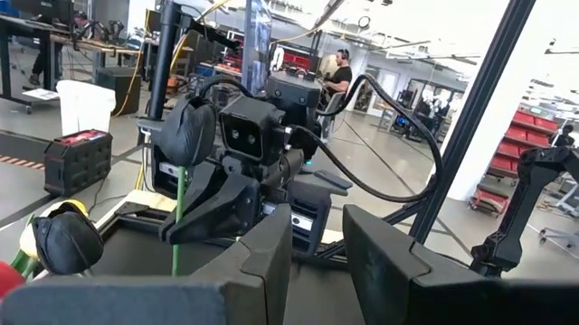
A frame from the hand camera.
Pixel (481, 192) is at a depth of three hundred eighty-nine centimetres.
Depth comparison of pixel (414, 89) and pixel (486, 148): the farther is pixel (414, 89).
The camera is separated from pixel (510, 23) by fifty-seven centimetres.
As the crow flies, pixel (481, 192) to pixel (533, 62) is one hundred sixty-nine centimetres.
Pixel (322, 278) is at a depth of sixty-nine centimetres.
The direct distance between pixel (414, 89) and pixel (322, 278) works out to five hundred sixty-four centimetres.
